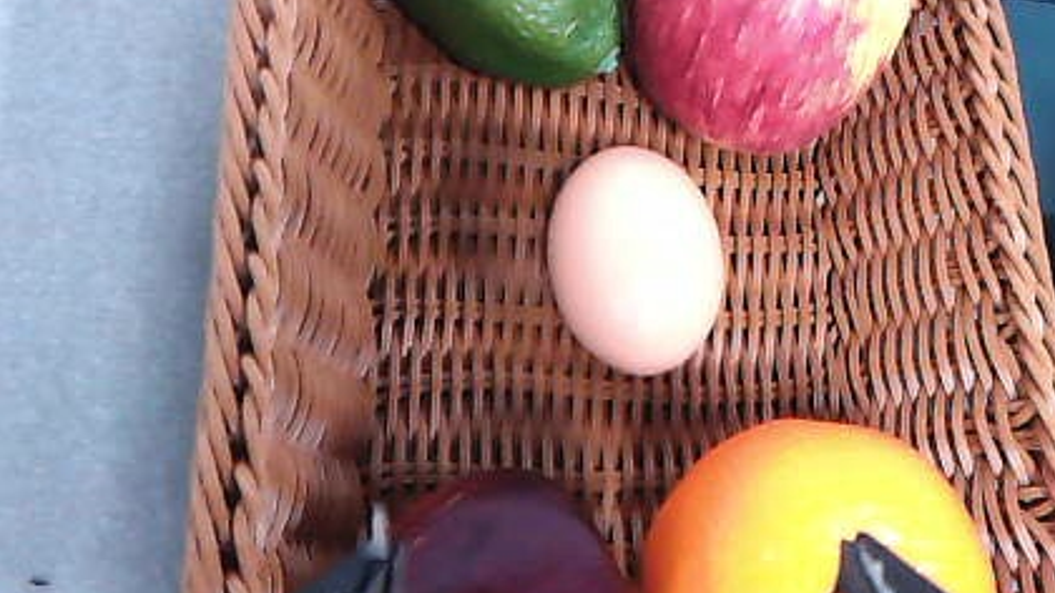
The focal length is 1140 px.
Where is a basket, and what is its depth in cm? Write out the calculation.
Position in the image: (393, 355)
Edges: (223, 180), (1038, 217)
Apparent size = sqrt((1038 - 223)**2 + (217 - 180)**2) = 816 px
Physical size ~ 19.7 cm
Distance = focal length * physical size / apparent size = 1140 * 19.7 / 816 = 27.5 cm
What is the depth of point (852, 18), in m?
0.28
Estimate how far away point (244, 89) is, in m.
0.25
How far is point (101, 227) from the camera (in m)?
0.29
